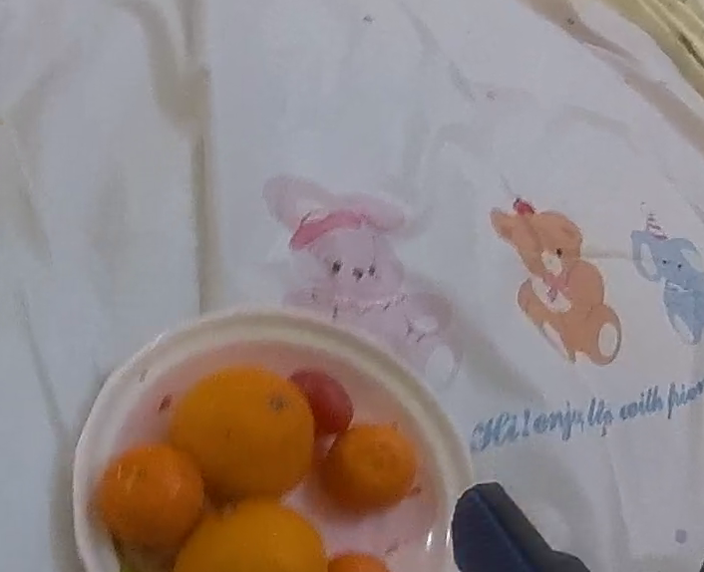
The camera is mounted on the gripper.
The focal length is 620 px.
- the white bowl at column 263, row 321 depth (from camera): 12.3 inches
- the spot at column 128, row 20 depth (from camera): 16.5 inches
- the spot at column 125, row 560 depth (from camera): 8.7 inches
- the spot at column 250, row 550 depth (from camera): 8.3 inches
